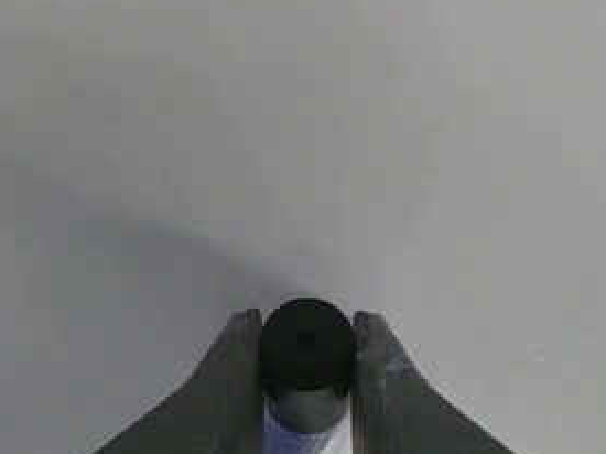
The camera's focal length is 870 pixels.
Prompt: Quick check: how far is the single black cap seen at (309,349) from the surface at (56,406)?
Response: Around 7.8cm.

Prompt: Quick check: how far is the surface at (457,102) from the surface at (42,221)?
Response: Around 9.9cm.

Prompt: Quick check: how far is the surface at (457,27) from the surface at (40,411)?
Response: Around 13.0cm.

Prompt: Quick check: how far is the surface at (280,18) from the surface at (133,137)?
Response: Around 4.4cm.

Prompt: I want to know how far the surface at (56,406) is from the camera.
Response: Around 18.4cm.

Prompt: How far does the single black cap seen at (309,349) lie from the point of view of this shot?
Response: Around 13.0cm.

